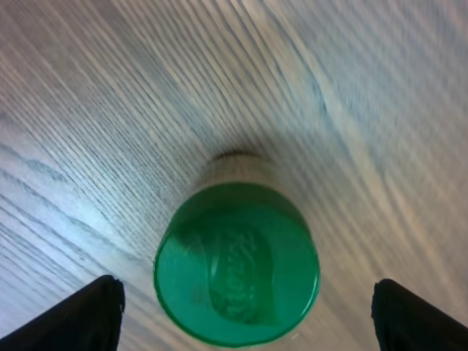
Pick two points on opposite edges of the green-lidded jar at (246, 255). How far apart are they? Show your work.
True size ≈ 6.5 cm
Edges: (191, 334), (286, 199)
Apparent size = √((286 - 191)² + (334 - 199)²) = 165 px
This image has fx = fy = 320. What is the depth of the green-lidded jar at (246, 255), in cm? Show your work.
Depth = focal length · true size / apparent size = 320 · 6.5 / 165 = 12.6 cm
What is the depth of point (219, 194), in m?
0.13
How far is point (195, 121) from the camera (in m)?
0.19
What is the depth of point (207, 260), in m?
0.12
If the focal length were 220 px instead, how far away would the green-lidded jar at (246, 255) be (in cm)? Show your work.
Depth = focal length · true size / apparent size = 220 · 6.5 / 165 = 8.7 cm
